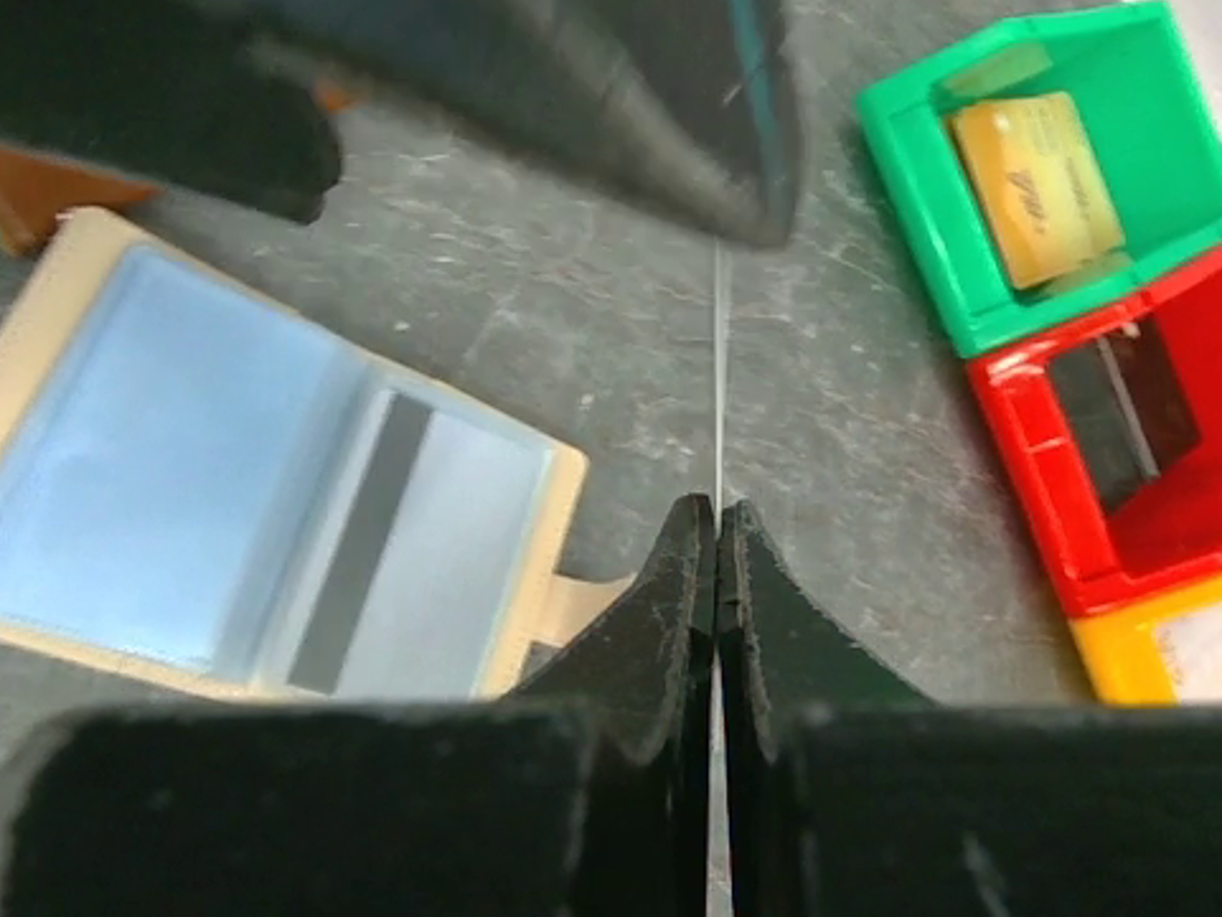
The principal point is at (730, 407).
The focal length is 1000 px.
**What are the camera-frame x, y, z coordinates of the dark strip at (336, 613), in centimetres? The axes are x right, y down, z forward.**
(-10.8, 5.6, 27.1)

